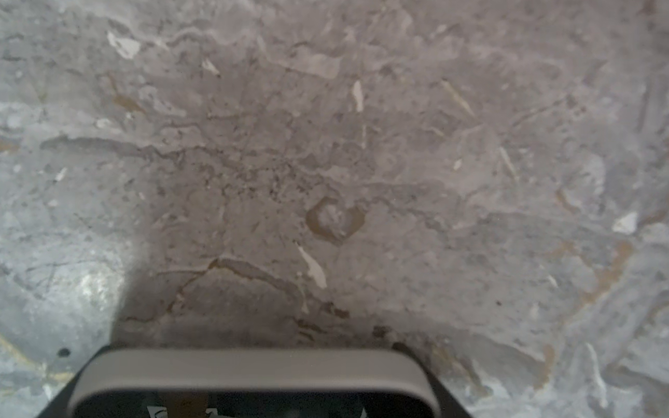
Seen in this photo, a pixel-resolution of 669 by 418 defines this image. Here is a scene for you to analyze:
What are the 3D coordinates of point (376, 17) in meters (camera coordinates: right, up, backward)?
(0.009, 0.040, -0.077)

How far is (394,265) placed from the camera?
0.325 ft

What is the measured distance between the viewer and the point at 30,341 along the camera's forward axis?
3.26 inches

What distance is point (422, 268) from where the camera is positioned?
10.1 cm

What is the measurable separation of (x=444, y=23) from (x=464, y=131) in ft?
0.079

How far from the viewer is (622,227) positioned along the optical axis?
110mm

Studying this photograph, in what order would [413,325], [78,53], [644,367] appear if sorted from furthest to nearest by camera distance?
1. [644,367]
2. [413,325]
3. [78,53]

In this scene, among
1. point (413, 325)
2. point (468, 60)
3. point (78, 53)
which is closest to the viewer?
point (78, 53)

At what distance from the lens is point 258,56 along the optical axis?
0.241ft

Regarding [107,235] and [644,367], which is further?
[644,367]

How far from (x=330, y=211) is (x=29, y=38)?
7.9 centimetres

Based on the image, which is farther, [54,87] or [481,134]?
[481,134]

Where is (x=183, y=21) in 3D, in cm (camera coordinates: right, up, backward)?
(-3.2, 3.8, -6.7)

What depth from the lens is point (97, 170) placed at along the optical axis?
0.238 ft

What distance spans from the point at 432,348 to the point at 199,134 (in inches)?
3.31

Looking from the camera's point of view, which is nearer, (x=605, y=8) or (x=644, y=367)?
(x=605, y=8)

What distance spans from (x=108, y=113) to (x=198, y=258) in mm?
40

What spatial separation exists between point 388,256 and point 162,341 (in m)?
0.064

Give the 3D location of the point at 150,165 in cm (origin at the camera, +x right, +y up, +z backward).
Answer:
(-4.4, 1.0, -7.5)

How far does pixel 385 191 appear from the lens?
92mm

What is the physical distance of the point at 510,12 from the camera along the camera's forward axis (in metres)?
0.084

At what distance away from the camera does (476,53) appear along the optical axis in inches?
3.36

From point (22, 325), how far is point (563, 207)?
144 millimetres
